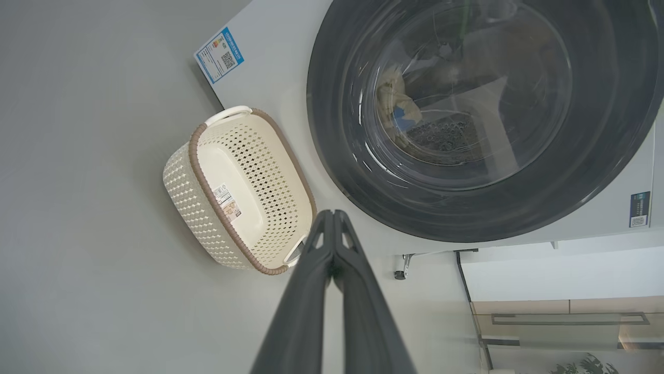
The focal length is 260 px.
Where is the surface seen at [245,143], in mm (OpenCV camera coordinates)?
(-180, -78, 532)

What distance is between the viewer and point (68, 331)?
1.007 ft

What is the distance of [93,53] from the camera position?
1.391ft

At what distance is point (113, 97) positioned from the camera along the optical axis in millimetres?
436

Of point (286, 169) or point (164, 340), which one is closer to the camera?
point (164, 340)

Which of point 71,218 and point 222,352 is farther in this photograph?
point 222,352

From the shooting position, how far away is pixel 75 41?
15.90 inches

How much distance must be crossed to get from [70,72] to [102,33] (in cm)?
11.4

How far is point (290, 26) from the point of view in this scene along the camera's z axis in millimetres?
418

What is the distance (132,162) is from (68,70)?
0.172 metres

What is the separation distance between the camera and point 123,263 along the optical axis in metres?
0.383

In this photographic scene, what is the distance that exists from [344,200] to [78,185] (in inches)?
17.47

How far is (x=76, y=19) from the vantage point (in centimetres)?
41.1

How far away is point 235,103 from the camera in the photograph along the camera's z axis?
51.9 centimetres

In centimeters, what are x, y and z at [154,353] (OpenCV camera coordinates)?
(-27.6, 26.9, 38.3)

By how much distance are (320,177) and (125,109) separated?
1.252 feet

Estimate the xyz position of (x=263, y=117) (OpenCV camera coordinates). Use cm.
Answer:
(-13.4, -12.6, 50.3)

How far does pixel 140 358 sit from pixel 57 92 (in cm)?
42.5

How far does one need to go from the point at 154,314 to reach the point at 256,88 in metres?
0.427

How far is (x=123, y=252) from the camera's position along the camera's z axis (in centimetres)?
38.7

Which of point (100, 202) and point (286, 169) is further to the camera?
point (286, 169)
